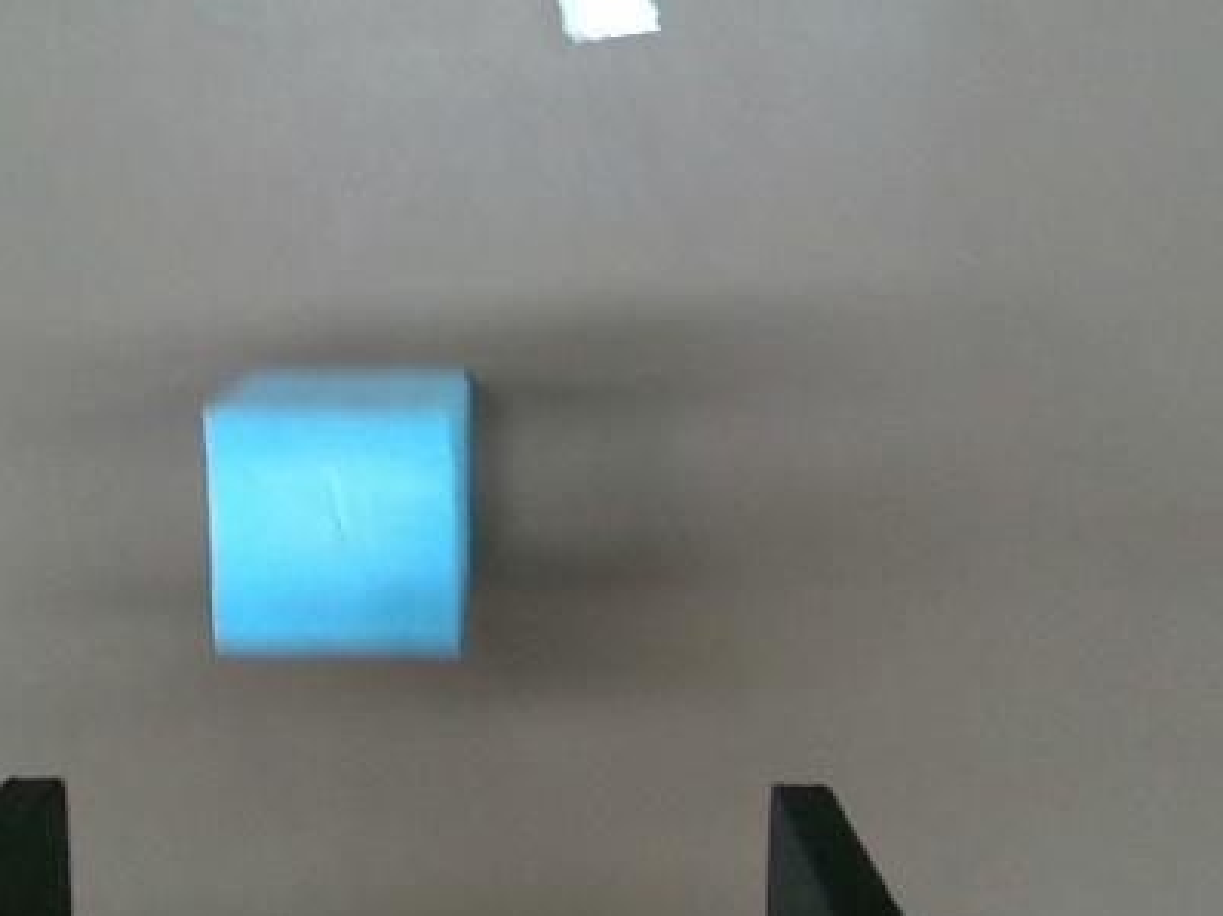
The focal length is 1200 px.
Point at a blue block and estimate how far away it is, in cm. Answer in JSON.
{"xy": [336, 465], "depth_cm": 27.8}
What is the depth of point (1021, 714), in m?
0.357
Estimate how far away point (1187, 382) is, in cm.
33.6
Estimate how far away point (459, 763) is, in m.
0.365
